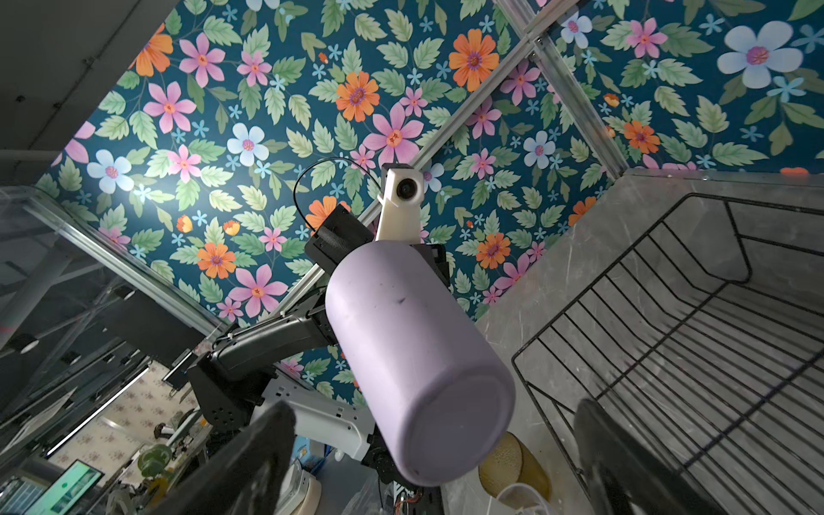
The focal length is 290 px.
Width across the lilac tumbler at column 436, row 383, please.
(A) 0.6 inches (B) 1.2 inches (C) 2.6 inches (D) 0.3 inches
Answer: (C) 2.6 inches
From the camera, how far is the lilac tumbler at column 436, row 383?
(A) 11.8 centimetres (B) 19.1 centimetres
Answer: (A) 11.8 centimetres
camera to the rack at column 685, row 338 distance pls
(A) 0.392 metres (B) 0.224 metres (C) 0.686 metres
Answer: (A) 0.392 metres
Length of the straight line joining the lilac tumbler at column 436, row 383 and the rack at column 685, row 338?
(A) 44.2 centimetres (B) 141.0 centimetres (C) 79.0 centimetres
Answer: (A) 44.2 centimetres
